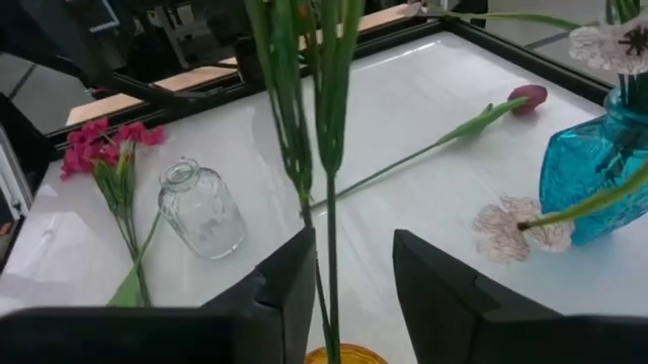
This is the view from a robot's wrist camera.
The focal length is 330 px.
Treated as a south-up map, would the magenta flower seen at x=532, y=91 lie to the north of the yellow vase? no
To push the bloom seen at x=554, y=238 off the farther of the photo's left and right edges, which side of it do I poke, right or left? right
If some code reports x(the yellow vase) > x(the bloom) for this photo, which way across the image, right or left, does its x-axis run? left
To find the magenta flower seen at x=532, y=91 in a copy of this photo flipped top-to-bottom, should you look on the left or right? right
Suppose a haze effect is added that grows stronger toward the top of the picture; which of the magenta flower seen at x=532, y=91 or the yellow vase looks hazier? the magenta flower
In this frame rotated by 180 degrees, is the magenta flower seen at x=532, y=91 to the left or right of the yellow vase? left
